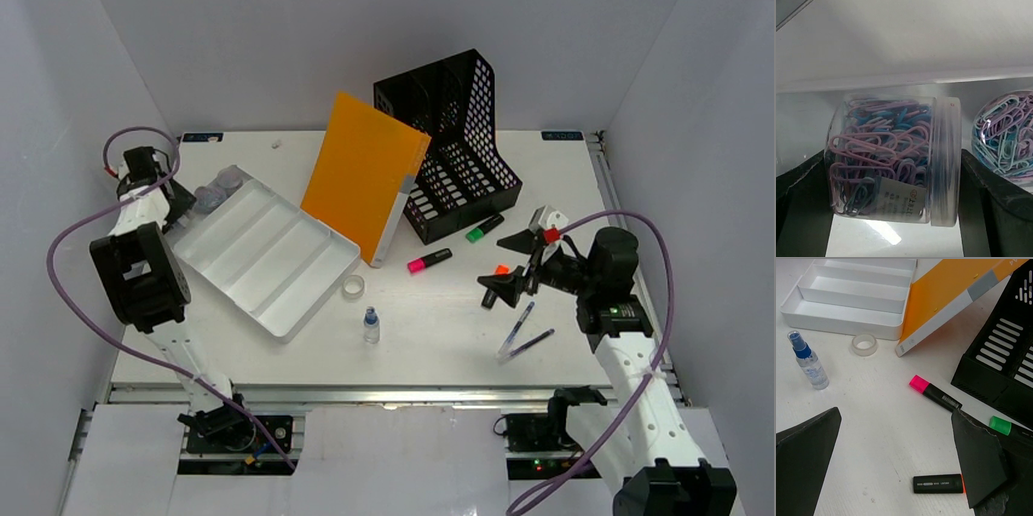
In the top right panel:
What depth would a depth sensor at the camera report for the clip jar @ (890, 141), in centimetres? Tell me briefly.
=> Maybe 12.1 centimetres.
